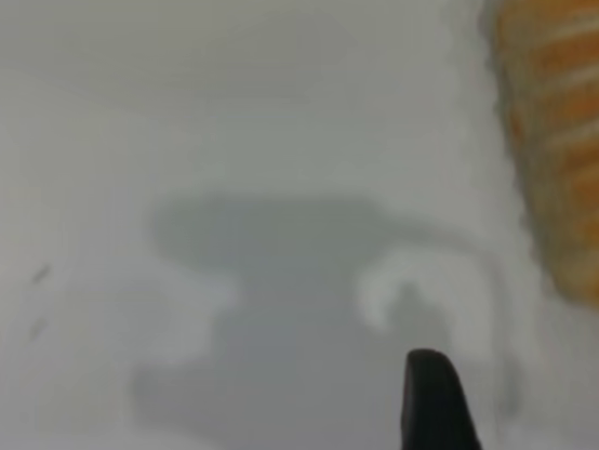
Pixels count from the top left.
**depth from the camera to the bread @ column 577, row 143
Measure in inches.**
Close to 9.7 in.

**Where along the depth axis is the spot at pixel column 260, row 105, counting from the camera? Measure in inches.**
11.0 in or so.

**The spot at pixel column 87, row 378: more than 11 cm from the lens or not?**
yes

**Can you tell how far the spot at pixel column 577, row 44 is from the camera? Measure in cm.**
24.8 cm, roughly.

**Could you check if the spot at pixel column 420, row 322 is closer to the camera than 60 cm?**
yes

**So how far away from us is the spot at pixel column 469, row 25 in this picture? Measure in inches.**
About 11.2 in.

